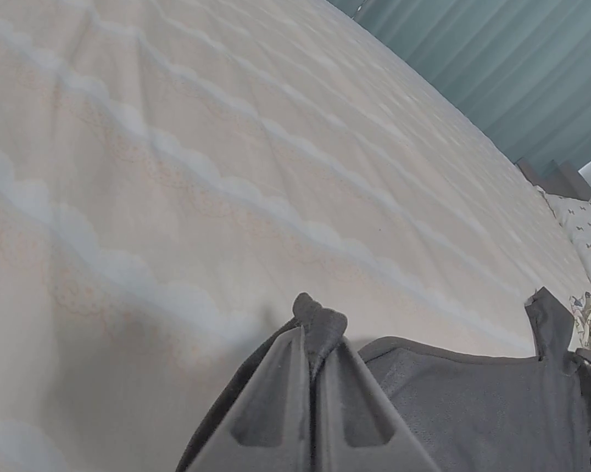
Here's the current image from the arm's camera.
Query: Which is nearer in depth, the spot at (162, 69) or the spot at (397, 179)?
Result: I'd say the spot at (162, 69).
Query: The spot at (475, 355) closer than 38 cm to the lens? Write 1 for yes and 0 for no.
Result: 1
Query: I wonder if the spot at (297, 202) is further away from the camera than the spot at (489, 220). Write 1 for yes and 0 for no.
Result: 0
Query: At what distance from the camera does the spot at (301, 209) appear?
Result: Somewhere near 18.6 cm.
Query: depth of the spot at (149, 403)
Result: It's about 9.3 cm away.
